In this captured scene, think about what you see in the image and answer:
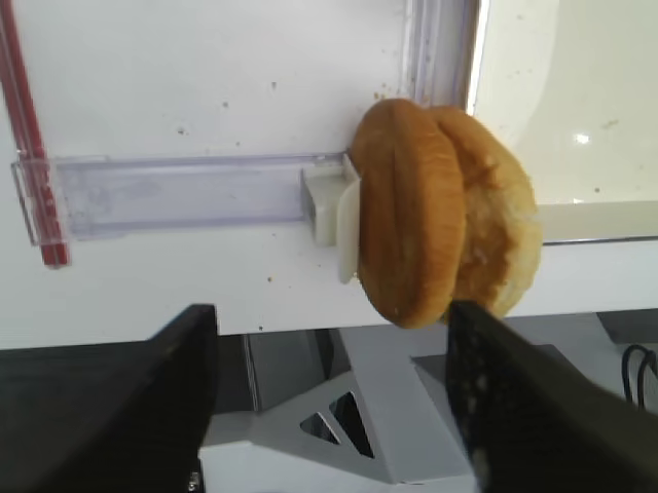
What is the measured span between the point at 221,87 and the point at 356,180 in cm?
7.4

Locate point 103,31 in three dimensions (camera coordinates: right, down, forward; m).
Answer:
(-0.090, -0.076, 0.201)

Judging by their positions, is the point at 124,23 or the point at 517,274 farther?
the point at 124,23

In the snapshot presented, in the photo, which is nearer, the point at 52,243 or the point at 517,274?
the point at 517,274

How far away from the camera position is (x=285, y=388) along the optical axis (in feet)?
2.188

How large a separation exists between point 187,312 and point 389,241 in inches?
3.50

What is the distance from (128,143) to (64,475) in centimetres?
18.7

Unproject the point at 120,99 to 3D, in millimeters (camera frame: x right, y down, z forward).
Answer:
(-88, -52, 213)

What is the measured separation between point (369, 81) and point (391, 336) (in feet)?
1.263

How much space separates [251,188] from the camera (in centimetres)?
23.6

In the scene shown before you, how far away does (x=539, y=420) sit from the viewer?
7.4 cm

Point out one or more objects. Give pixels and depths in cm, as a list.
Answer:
- buns (443,212): 15.4 cm

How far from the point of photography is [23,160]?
0.218 metres

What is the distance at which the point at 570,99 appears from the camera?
236 mm

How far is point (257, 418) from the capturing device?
0.956ft

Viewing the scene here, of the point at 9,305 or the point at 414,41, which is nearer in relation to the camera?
the point at 414,41

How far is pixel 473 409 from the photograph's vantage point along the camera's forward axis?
10.3 centimetres

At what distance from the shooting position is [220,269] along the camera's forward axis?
253mm
